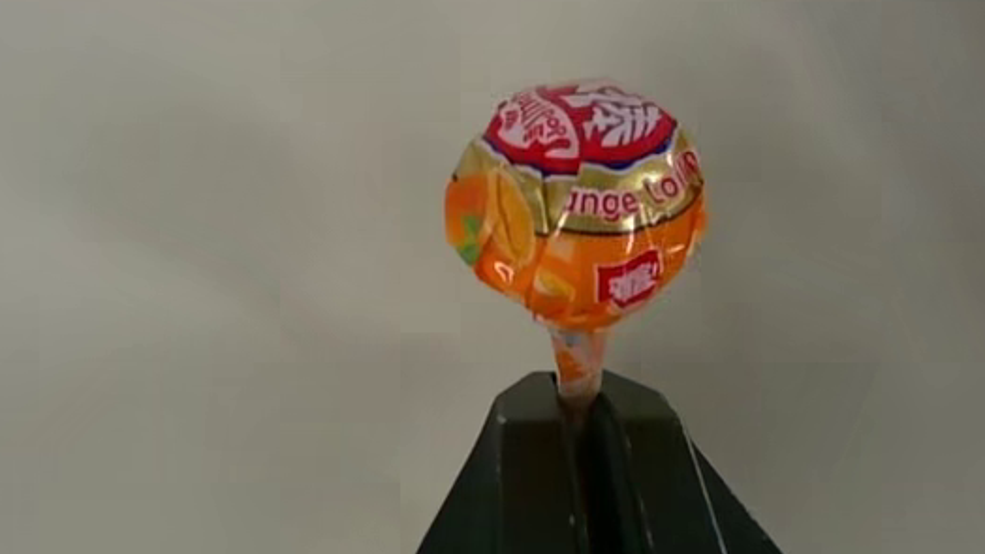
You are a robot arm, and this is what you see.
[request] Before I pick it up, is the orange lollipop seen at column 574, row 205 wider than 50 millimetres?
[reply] no
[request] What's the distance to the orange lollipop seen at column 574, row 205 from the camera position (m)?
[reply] 0.076
